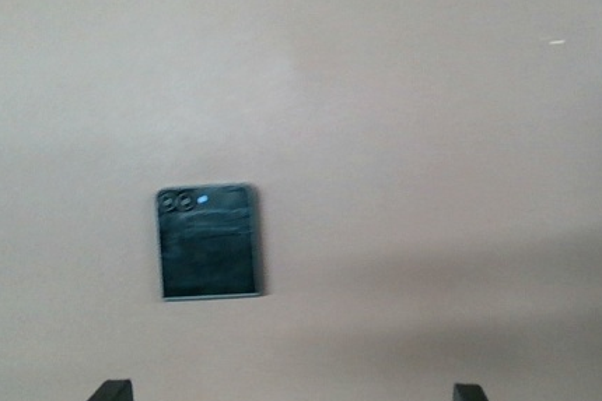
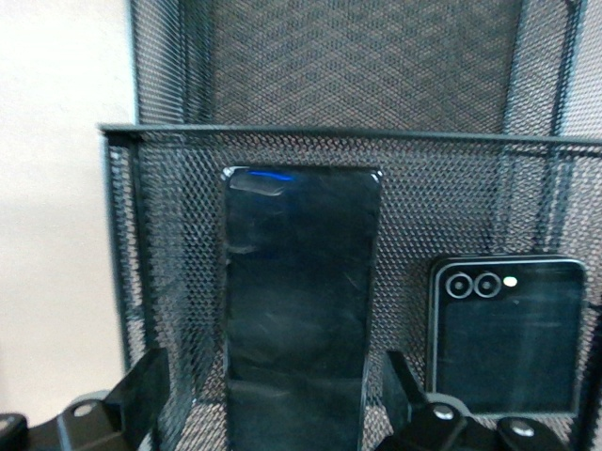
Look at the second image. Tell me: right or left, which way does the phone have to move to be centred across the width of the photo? left
